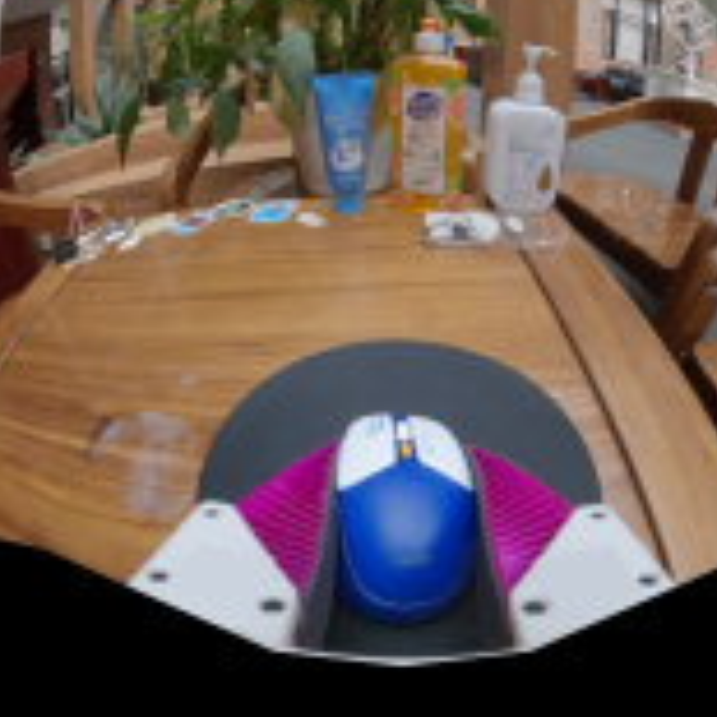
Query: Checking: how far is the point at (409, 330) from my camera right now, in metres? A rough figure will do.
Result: About 0.29 metres.
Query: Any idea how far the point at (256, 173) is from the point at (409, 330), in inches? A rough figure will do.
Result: It's about 50 inches.
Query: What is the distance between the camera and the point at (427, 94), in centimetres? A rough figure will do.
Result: Estimated at 33 centimetres.
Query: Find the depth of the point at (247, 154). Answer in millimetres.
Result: About 1326 millimetres from the camera.
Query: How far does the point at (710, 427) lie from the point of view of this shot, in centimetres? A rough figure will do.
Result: Estimated at 19 centimetres.
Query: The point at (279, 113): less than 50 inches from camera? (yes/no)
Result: yes
